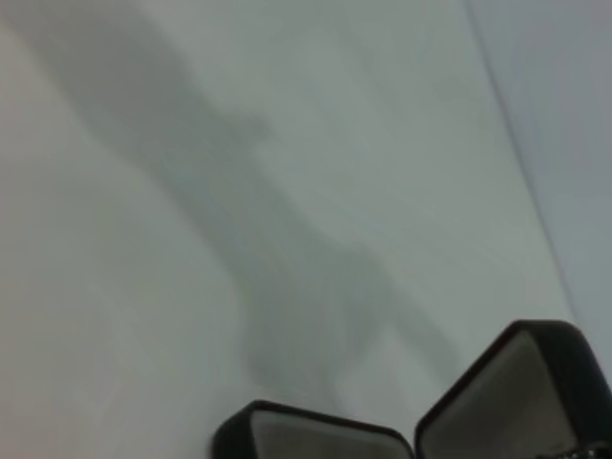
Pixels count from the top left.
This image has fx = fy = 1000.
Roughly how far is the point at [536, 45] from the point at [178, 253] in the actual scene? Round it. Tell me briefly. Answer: The point at [178, 253] lies at a distance from the point at [536, 45] of about 33 cm.
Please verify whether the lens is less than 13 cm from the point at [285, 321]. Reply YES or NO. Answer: NO
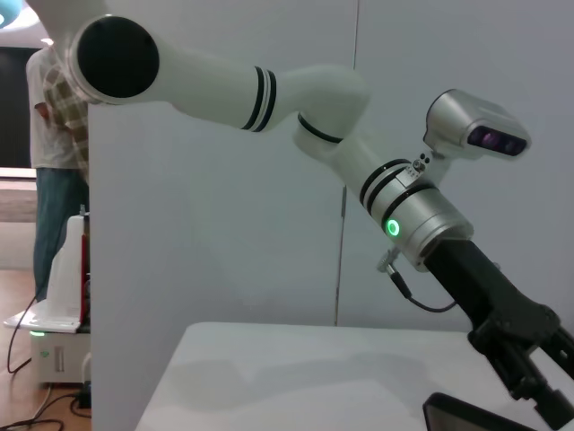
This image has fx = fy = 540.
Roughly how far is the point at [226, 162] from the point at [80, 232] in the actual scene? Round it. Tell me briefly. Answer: The point at [80, 232] lies at a distance from the point at [226, 162] of about 138 cm.
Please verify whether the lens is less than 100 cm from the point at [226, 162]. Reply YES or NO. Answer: YES
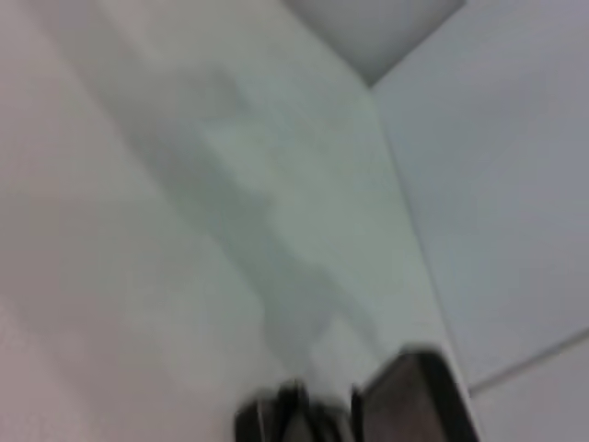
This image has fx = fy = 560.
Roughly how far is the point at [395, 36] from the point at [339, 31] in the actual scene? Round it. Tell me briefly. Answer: The point at [339, 31] lies at a distance from the point at [395, 36] of about 7 cm.
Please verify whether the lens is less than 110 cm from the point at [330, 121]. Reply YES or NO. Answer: YES
